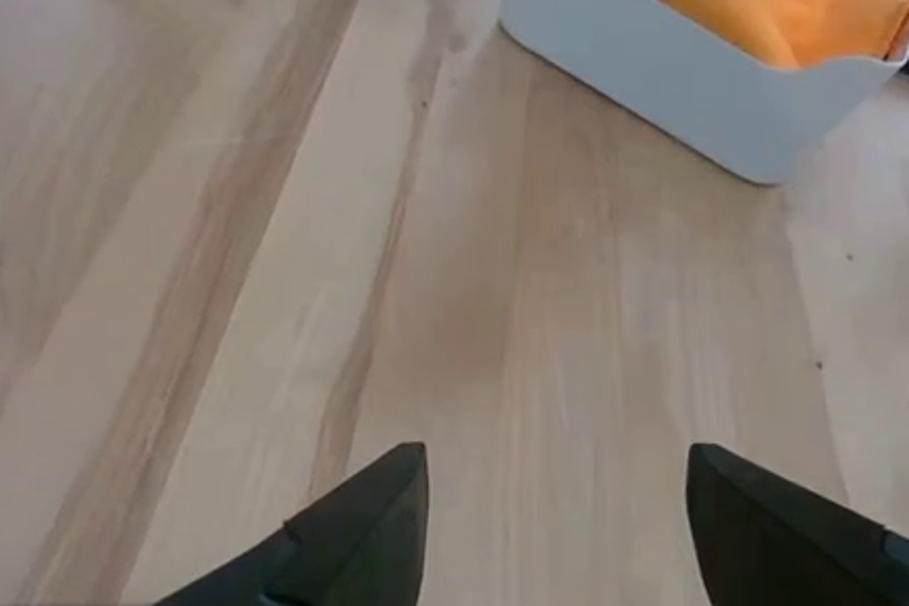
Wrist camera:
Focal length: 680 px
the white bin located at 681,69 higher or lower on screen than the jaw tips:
higher
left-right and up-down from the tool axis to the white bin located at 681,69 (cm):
right: 8.0 / up: 6.9
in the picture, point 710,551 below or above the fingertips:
below
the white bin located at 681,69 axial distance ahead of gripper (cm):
26.5
